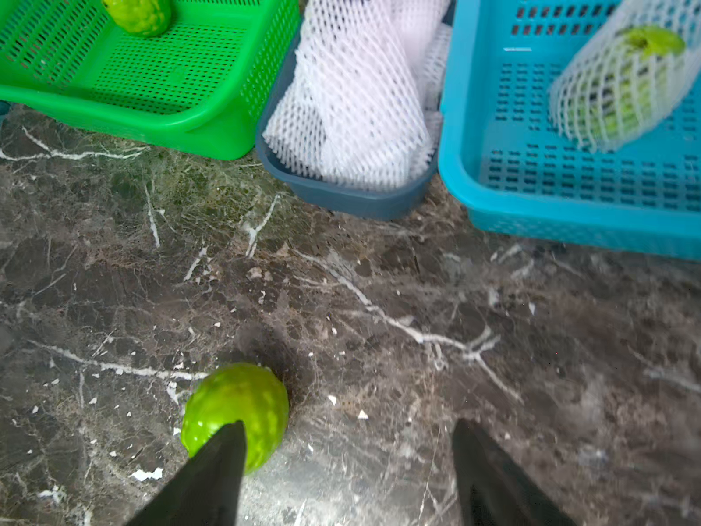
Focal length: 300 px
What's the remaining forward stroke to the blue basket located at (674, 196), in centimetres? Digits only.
18.7

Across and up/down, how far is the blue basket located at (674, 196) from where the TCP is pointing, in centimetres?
right: 27.6, then up: 3.0

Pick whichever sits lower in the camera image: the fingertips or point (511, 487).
point (511, 487)

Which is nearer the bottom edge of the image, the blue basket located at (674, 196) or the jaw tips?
the jaw tips

